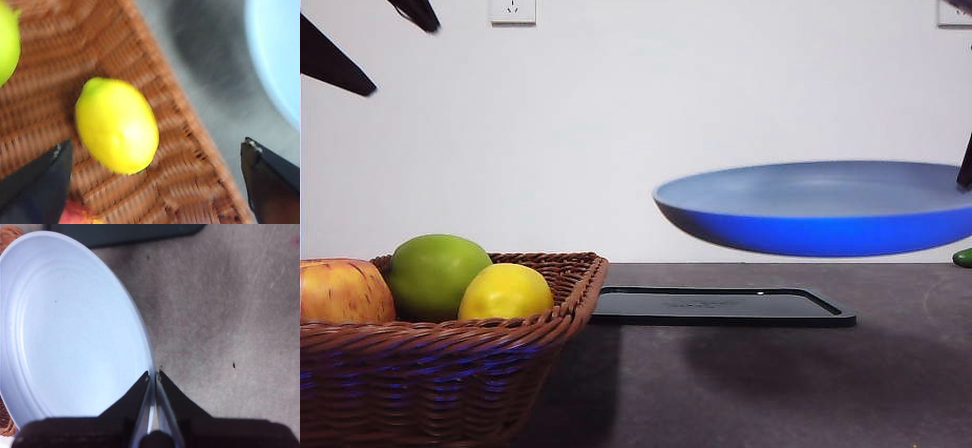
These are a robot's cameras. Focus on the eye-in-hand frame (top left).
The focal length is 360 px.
Question: The lemon at (117, 126) width? Tell me briefly.
Answer: Best guess: 6.3 cm.

